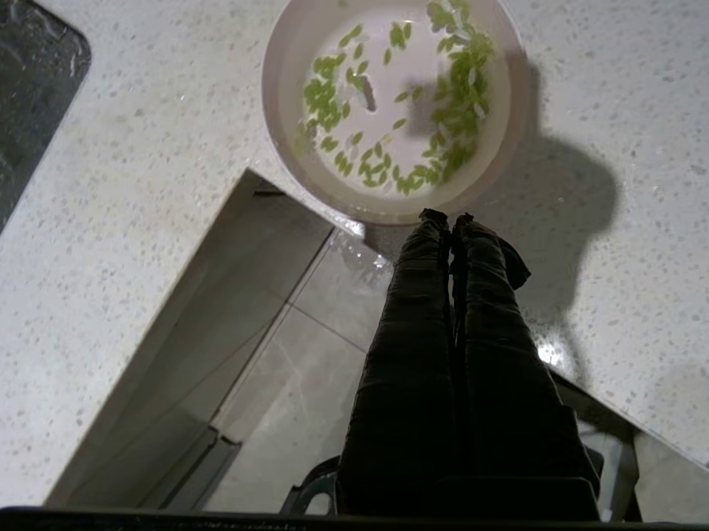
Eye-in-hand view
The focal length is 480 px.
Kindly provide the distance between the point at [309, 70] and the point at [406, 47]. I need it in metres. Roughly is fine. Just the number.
0.05
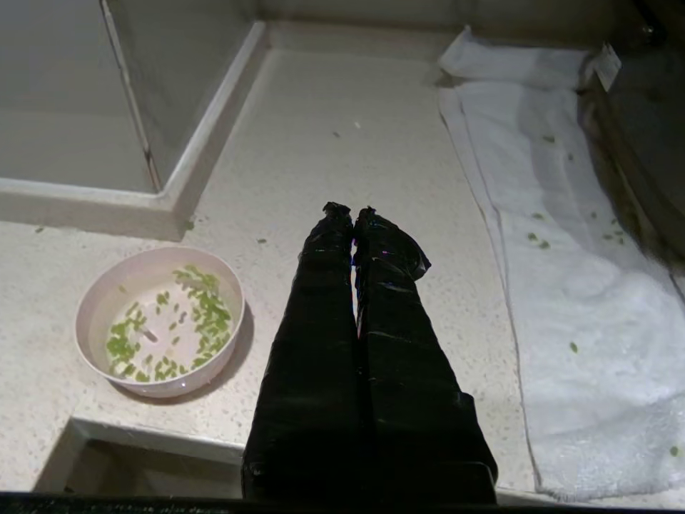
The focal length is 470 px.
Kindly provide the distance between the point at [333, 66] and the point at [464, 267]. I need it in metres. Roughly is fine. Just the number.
0.40
